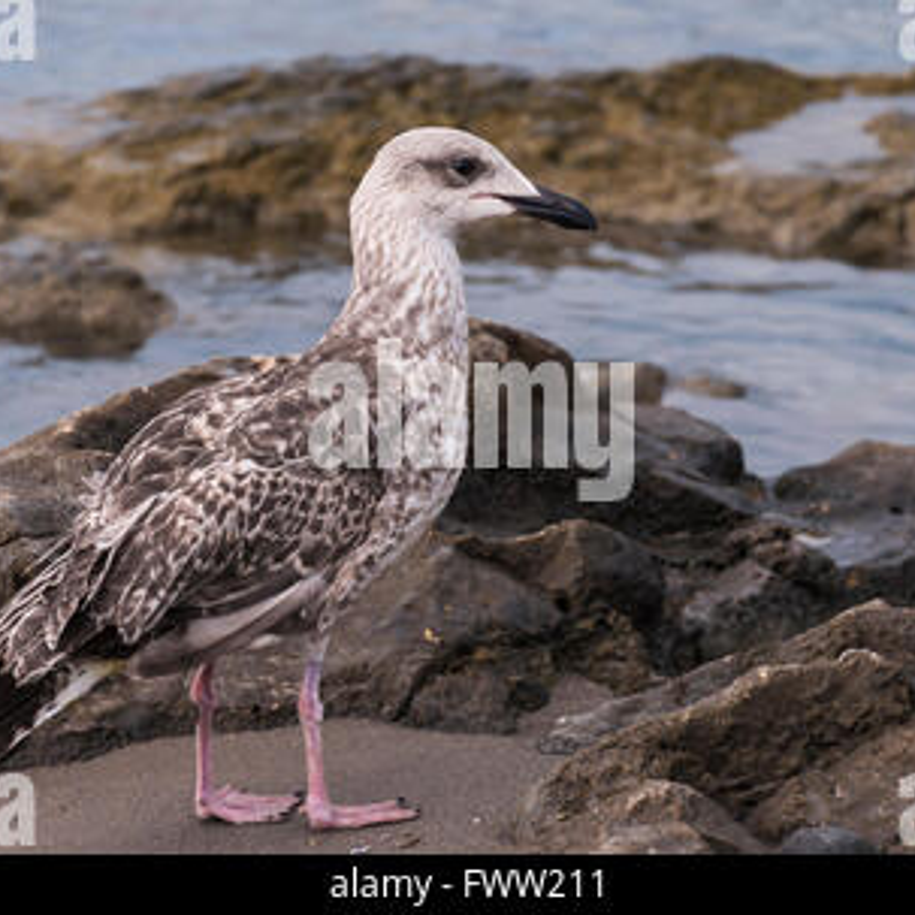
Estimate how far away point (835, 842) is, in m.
4.461
